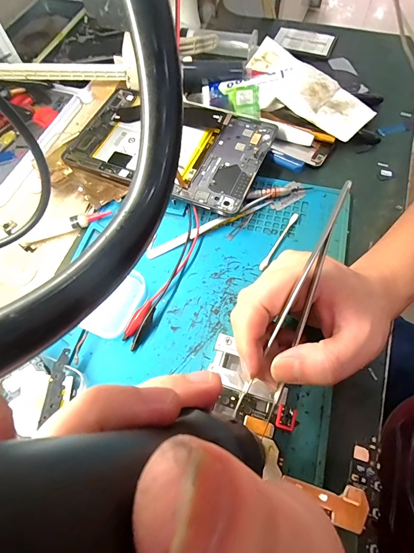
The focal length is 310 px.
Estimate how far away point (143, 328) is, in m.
0.264
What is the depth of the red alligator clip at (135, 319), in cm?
26.9
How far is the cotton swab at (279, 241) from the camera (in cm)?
30.0
